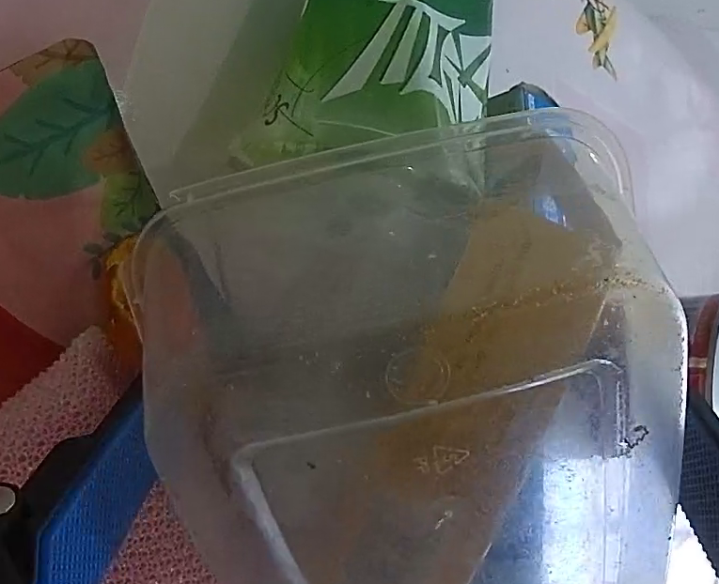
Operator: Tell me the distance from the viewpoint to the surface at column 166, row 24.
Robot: 16.8 cm
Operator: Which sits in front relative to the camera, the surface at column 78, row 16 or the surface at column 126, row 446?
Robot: The surface at column 126, row 446
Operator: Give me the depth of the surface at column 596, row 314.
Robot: 7.0 cm
